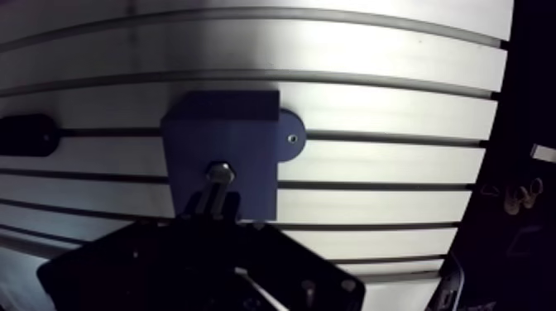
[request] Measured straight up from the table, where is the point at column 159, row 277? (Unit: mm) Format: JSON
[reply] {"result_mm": 181}
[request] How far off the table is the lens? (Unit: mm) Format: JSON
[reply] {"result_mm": 246}
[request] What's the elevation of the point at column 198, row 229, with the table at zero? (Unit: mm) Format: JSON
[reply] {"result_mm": 149}
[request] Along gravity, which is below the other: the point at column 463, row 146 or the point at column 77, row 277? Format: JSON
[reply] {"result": "point at column 463, row 146"}
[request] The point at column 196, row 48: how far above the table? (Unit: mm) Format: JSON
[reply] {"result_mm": 0}
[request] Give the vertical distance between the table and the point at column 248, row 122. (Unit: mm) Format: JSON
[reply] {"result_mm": 70}
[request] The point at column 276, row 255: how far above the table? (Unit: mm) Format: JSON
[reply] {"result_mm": 162}
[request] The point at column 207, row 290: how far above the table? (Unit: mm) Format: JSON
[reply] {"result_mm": 186}
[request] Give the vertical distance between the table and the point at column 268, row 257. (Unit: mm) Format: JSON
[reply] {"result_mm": 161}
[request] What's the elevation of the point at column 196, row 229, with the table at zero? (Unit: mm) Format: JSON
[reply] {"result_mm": 149}
